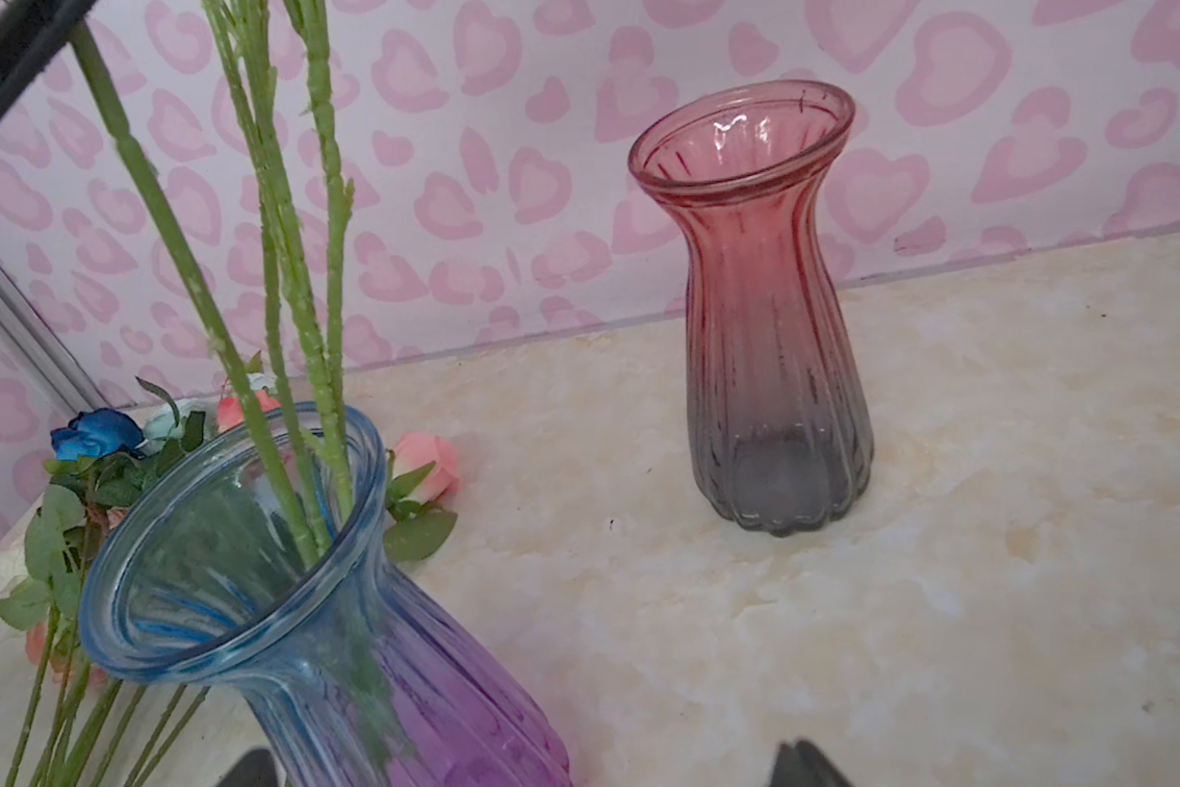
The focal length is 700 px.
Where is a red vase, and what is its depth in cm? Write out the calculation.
Pixel: (761, 322)
Opposite edges: (739, 88), (762, 530)
Span in pixels = √((762 - 739)² + (530 - 88)²) = 443 px
True span ≈ 22.7 cm
Depth = focal length × true span / span in pixels = 700 × 22.7 / 443 = 35.9 cm
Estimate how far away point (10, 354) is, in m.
0.819
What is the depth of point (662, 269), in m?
0.626
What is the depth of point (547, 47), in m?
0.538
